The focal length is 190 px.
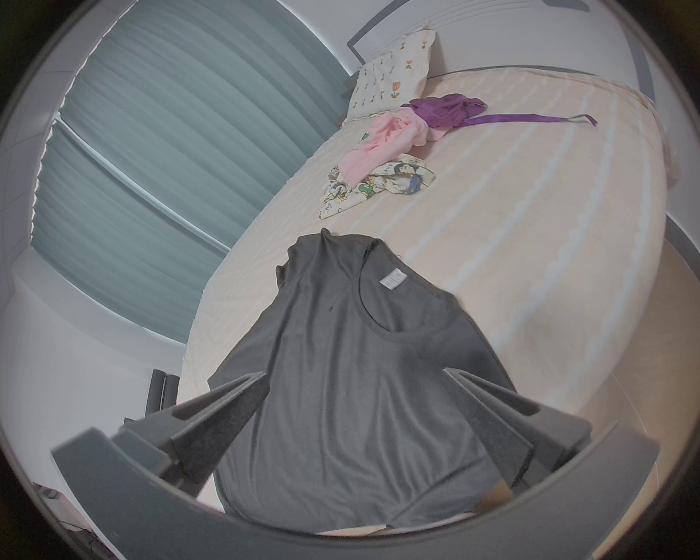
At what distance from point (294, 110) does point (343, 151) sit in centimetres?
94.2

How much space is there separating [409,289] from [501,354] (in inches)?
4.88

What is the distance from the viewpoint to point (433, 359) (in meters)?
0.165

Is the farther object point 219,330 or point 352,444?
point 219,330

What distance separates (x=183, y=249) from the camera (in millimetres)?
1357

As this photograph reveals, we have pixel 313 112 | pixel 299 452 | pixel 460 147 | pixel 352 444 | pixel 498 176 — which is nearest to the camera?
pixel 352 444

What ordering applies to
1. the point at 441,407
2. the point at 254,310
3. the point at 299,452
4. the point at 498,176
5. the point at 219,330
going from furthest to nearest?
the point at 219,330 > the point at 254,310 > the point at 498,176 > the point at 299,452 > the point at 441,407

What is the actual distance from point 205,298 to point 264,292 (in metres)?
0.928

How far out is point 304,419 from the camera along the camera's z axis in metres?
0.217

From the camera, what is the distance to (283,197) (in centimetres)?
95.3

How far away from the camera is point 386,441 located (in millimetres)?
149

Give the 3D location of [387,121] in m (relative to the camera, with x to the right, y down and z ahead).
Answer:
(0.080, -0.335, 0.325)

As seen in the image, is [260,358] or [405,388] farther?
[260,358]

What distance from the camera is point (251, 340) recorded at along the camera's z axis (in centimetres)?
39.6

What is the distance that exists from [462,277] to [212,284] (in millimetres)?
1401

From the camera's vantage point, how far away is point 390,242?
0.946 feet

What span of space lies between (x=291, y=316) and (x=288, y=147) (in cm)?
149.6

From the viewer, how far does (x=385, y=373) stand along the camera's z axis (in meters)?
0.189

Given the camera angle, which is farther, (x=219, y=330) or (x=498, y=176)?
(x=219, y=330)

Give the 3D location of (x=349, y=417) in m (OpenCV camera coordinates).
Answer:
(0.000, 0.156, 0.186)

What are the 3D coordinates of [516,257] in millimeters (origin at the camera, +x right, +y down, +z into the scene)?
(178, -24, 161)

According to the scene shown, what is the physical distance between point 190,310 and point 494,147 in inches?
102.43

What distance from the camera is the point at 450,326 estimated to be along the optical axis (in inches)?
6.83
